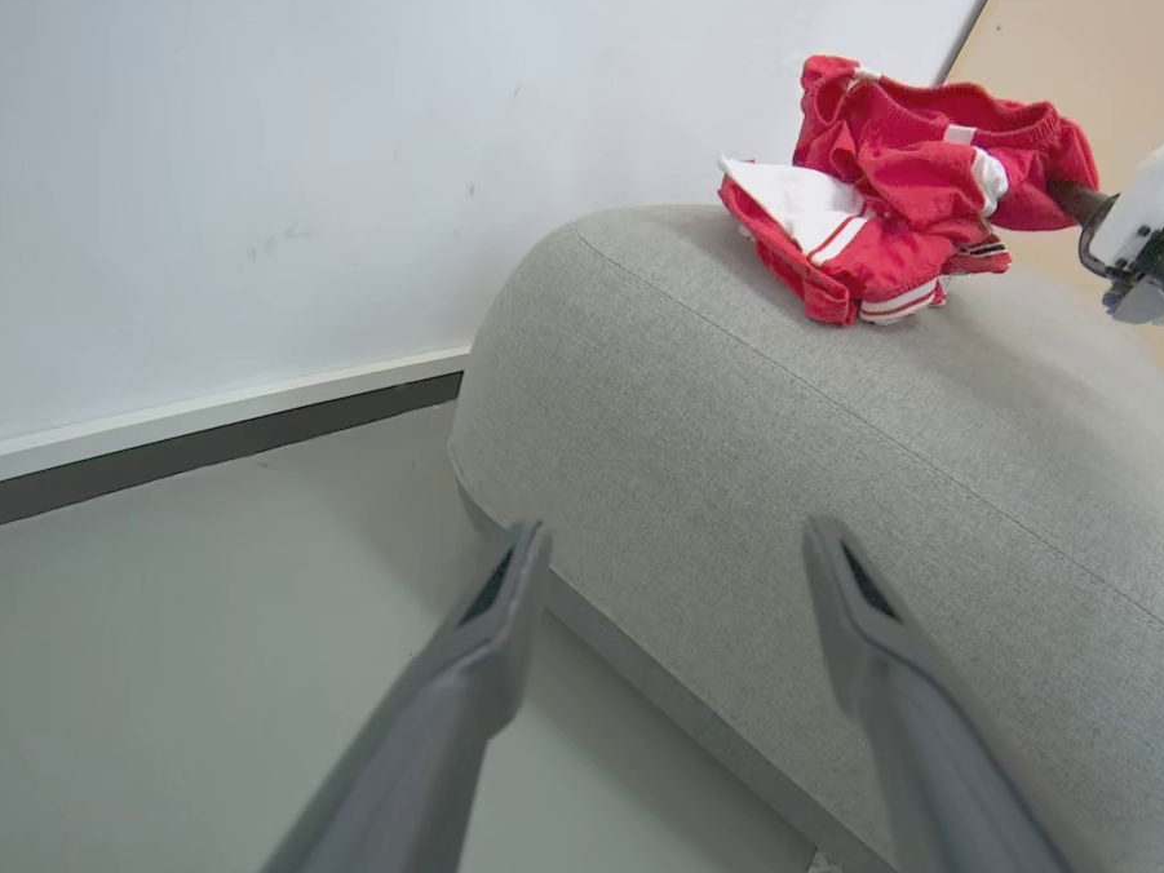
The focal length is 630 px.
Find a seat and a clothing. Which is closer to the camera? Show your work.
Seat: at (866, 486), depth ≈ 34.7 cm
Clothing: at (893, 202), depth ≈ 41.0 cm
Compare the depths: 34.7 < 41.0
Closer: seat
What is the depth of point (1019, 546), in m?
0.326
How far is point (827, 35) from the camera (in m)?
0.974
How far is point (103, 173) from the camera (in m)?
0.387
